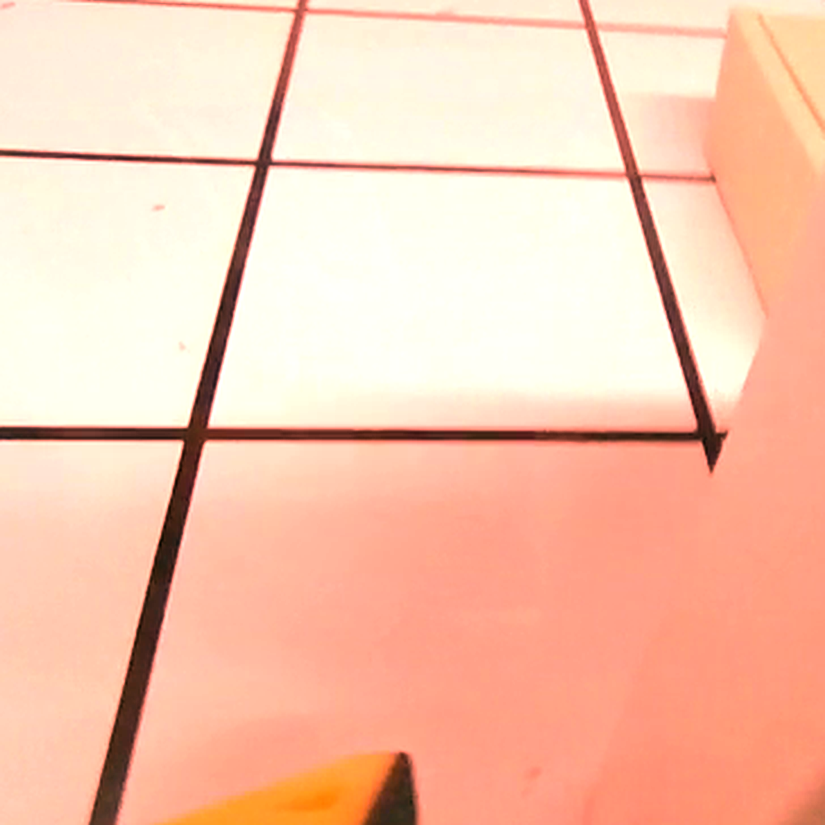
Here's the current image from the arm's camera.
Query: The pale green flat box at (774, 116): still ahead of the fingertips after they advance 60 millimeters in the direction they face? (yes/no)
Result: yes
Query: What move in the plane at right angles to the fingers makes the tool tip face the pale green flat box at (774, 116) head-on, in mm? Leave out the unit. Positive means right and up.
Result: (52, 54)
